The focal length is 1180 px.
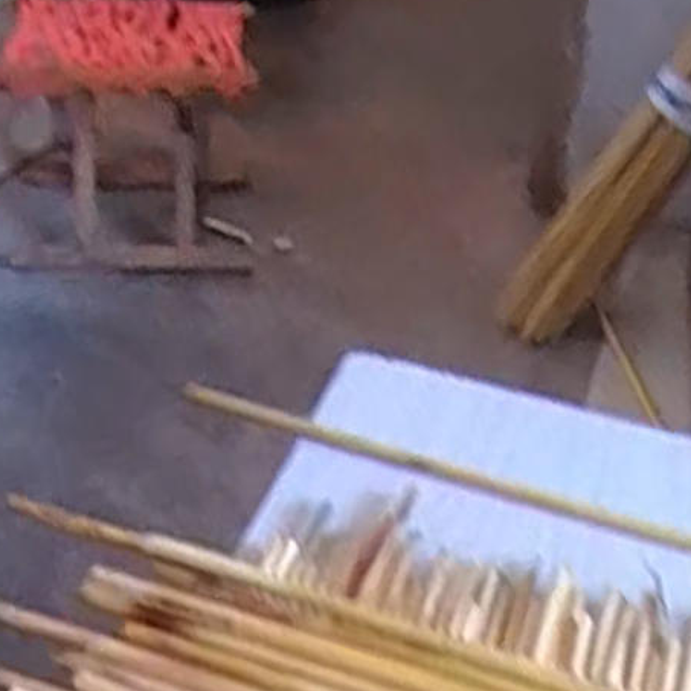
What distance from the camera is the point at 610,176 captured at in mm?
1195

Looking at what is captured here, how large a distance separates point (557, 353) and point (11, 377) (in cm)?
58.1

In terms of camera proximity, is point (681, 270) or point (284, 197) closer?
point (681, 270)

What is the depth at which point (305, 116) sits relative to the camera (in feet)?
5.55

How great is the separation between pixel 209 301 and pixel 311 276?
4.80 inches

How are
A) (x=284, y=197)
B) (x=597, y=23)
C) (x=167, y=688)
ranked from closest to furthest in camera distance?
(x=167, y=688)
(x=597, y=23)
(x=284, y=197)

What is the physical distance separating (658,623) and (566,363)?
27.54 inches

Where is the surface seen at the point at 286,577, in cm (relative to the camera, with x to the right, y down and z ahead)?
(-3.1, 12.0, 61.3)

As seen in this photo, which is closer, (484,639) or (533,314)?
(484,639)

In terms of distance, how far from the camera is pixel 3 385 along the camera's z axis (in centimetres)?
121.9

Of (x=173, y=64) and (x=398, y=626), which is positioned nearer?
(x=398, y=626)

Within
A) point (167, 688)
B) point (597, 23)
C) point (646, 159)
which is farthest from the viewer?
point (597, 23)

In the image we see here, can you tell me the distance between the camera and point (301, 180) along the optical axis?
5.109ft

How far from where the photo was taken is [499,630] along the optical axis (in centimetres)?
59.6

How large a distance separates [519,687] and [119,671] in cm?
18.9

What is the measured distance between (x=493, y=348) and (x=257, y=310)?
0.889ft

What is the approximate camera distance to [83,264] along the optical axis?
54.44 inches

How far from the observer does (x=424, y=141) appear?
1603 millimetres

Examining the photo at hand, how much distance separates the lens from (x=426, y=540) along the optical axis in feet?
2.12

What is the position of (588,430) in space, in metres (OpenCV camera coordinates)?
(0.153, 0.054, 0.736)

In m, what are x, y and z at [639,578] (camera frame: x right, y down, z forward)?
(0.160, 0.127, 0.634)

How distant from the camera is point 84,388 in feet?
4.06

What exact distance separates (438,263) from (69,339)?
1.423 ft
